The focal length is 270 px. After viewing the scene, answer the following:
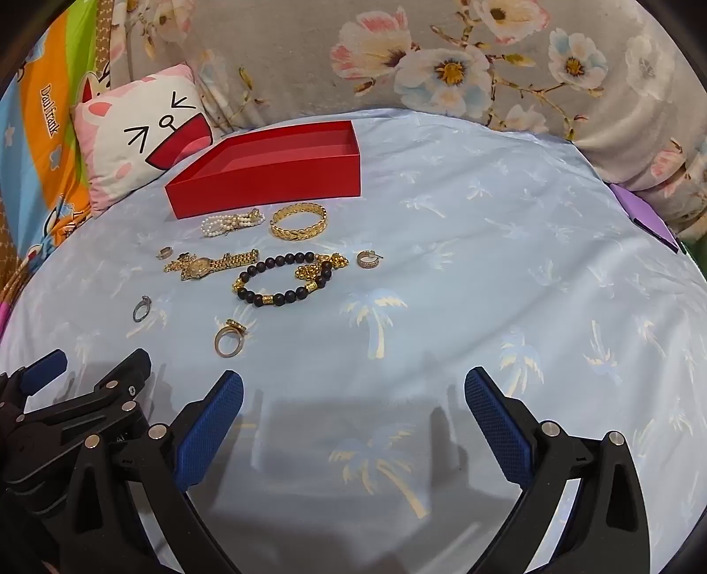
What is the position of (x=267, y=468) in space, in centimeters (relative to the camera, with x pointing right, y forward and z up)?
(-4.2, 10.8, -8.2)

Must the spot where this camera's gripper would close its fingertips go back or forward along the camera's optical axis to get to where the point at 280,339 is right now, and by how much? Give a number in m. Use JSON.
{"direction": "forward", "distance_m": 0.034}

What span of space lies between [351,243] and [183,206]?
0.23 m

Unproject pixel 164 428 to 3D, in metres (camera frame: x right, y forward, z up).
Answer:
(-0.060, 0.063, -0.041)

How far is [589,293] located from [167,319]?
1.153ft

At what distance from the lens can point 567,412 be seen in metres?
0.12

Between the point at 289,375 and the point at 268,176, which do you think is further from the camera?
the point at 268,176

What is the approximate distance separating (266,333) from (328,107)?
0.61 meters

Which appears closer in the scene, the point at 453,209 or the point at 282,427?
the point at 282,427

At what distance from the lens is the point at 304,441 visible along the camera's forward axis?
119mm

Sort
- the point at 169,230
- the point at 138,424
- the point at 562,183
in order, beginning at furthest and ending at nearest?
the point at 562,183 > the point at 169,230 > the point at 138,424

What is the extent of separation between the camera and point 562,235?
24.4cm

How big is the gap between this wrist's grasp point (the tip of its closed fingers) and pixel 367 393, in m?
0.02

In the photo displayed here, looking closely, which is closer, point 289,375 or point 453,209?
point 289,375

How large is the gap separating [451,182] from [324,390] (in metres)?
0.31

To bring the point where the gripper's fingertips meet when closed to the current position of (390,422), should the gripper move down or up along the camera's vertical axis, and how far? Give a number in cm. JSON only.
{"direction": "down", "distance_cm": 2.5}

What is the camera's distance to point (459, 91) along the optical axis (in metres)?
0.45

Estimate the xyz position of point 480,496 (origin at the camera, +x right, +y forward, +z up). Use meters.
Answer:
(0.058, 0.092, -0.092)

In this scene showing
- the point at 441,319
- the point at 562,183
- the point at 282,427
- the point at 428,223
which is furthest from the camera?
the point at 562,183

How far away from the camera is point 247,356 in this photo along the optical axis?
0.507ft

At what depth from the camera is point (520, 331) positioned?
156 millimetres

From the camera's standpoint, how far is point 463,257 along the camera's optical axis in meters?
0.21

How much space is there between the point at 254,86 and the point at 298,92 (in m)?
0.12

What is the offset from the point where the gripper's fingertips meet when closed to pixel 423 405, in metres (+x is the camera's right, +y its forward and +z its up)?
(0.034, 0.000, -0.019)

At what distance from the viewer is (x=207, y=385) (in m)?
0.14

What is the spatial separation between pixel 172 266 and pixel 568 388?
13.11 inches

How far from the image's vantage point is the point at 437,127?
1.499ft
